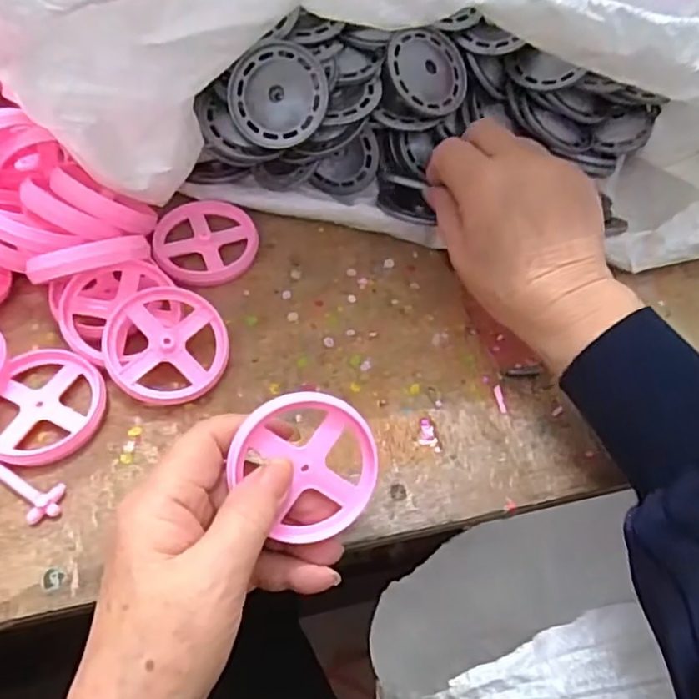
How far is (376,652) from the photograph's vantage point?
433 mm

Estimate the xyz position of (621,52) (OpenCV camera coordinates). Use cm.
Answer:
(12.4, -13.5, 28.8)

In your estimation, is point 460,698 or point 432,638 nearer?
point 460,698

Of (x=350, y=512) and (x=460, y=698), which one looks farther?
(x=460, y=698)

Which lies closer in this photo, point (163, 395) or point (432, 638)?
point (163, 395)

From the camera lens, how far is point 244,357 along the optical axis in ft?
1.186

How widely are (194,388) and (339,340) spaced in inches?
3.45

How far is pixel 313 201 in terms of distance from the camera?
0.409 meters

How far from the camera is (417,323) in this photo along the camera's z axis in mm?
383

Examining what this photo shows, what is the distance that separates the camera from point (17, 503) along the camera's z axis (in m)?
0.306

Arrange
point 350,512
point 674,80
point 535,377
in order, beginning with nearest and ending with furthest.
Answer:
point 350,512
point 674,80
point 535,377

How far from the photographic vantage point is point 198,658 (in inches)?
8.67

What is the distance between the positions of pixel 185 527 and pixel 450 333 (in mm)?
202

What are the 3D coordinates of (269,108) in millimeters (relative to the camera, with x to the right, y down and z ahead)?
(-47, -141, 368)

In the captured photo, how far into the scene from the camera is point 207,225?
0.410 m

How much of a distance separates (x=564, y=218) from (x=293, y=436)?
0.172 m

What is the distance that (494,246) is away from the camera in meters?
0.323

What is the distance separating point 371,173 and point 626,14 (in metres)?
0.186

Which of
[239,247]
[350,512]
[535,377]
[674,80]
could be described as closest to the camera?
[350,512]

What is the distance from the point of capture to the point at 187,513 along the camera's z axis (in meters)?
0.243

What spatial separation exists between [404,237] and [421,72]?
10.2cm

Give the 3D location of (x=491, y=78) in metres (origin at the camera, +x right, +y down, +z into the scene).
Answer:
(0.096, -0.183, 0.427)

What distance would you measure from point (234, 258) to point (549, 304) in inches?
7.66
